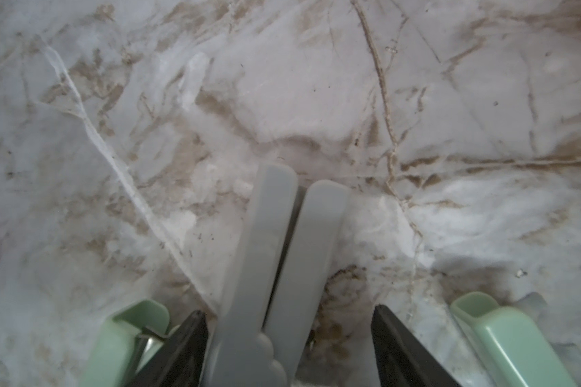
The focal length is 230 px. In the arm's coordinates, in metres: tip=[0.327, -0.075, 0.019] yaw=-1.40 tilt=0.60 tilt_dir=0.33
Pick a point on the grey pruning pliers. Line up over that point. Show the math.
Grey pruning pliers: at (255, 258)
Where the gripper would land: (285, 321)
Error right in the image ≈ -0.010 m
Error up in the image ≈ 0.026 m
Image right, in the arm's axes = (cos(yaw), sin(yaw)) = (cos(-1.40), sin(-1.40)) = (0.170, -0.985)
Image up, in the arm's axes = (-sin(yaw), cos(yaw)) = (0.985, 0.170)
Move = error right × image right + error up × image up = -0.010 × (0.170, -0.985) + 0.026 × (0.985, 0.170) = (0.024, 0.014) m
New position = tip + move = (0.327, -0.075) + (0.024, 0.014) = (0.351, -0.061) m
Distance to move = √(0.024² + 0.014²) = 0.028 m
Lined up before moving (within 0.02 m)? 0.028 ≥ 0.02, so no
